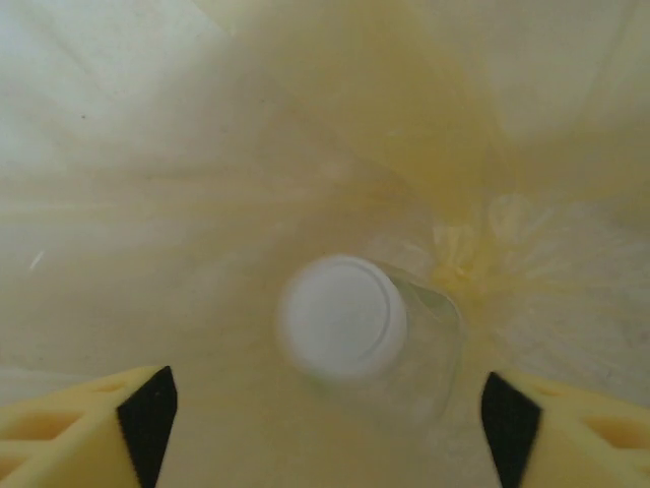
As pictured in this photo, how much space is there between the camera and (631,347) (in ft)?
0.75

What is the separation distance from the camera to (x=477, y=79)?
0.29 metres

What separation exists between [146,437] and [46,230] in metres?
0.45

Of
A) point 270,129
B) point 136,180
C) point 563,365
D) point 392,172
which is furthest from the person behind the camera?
point 136,180

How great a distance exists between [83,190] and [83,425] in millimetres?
438

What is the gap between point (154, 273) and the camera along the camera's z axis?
1.202 ft

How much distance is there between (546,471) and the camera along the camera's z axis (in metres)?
0.07

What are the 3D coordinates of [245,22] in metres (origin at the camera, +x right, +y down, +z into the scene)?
(-0.073, -0.207, 0.371)

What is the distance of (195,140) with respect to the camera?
383 millimetres

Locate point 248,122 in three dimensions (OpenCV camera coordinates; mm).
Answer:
(-68, -110, 361)

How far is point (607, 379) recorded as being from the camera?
23.0 cm

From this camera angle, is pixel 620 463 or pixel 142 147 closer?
pixel 620 463

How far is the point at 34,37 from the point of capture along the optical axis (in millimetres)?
331

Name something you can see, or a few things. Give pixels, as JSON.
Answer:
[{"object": "white-capped bottle", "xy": [350, 323]}]

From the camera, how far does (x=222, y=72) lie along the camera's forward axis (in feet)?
1.25

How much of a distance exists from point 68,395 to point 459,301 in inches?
9.56

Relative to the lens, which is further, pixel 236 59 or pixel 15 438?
pixel 236 59

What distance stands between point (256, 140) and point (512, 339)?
25.7 centimetres
